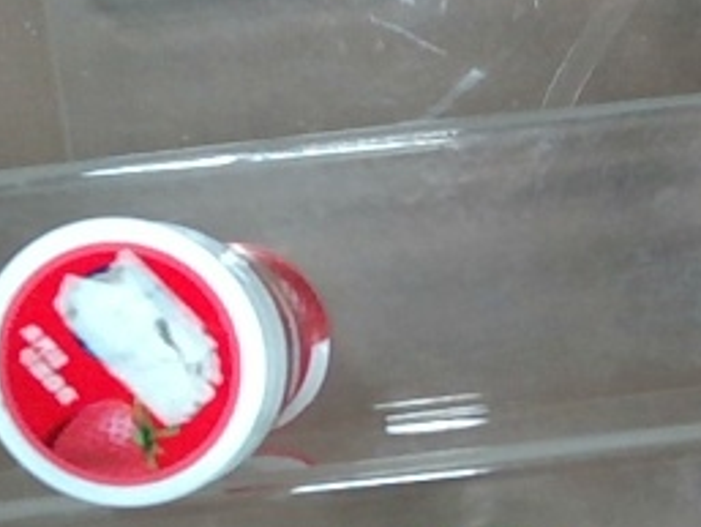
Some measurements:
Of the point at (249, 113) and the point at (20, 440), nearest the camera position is the point at (20, 440).
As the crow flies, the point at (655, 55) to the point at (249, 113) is 14 centimetres.
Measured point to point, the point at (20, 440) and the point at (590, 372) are 17 centimetres apart.
